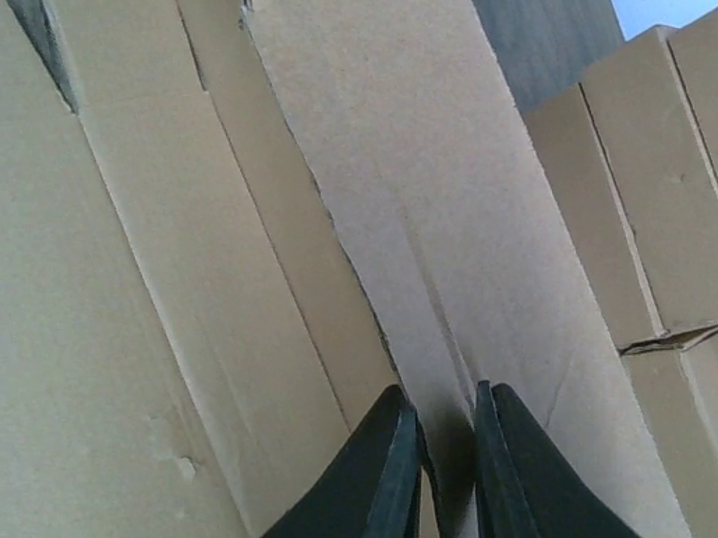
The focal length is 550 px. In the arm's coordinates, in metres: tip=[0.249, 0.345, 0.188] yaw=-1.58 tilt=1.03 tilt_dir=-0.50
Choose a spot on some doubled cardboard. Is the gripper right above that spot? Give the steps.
Doubled cardboard: at (108, 463)
Going straight down, the gripper lands at: (446, 416)
Gap right in the image: about -0.027 m
Gap up in the image: about -0.008 m
Image right, in the arm's axes = (cos(yaw), sin(yaw)) = (cos(-1.58), sin(-1.58)) = (-0.009, -1.000)
Image up, in the arm's axes = (-sin(yaw), cos(yaw)) = (1.000, -0.009)
Move = gap right * image right + gap up * image up = -0.027 * (-0.009, -1.000) + (-0.008) * (1.000, -0.009) = (-0.008, 0.027) m
Goal = tip + move = (0.249, 0.345) + (-0.008, 0.027) = (0.241, 0.372) m
Length of the move = sqrt((-0.008)^2 + 0.027^2) = 0.028 m
Lined up (within 0.02 m)? 0.028 >= 0.02, so no
